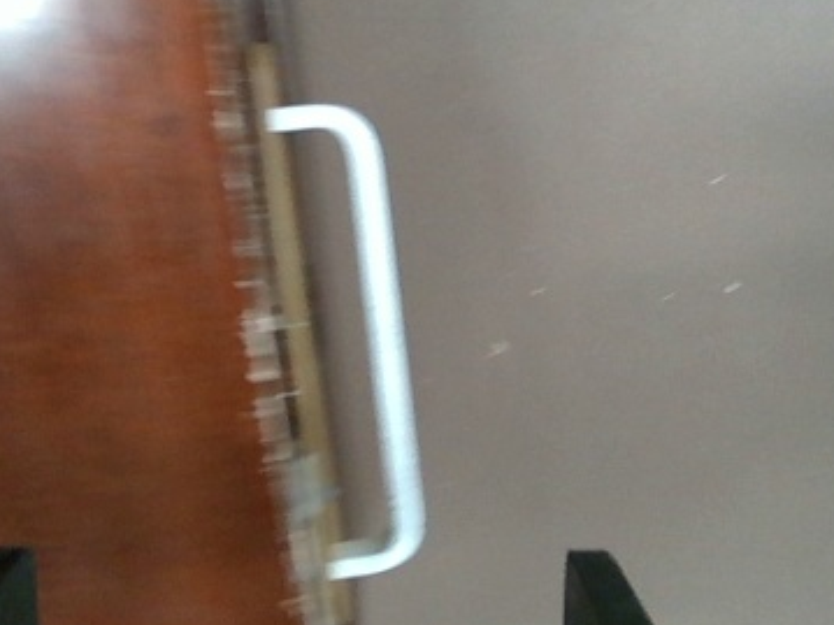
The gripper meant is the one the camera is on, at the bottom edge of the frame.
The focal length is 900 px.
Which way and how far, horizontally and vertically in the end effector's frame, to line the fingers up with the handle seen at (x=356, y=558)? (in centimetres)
The gripper should go 1.0 cm to the right and 5.6 cm down.

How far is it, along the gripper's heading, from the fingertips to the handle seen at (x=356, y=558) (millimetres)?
Approx. 144 mm.

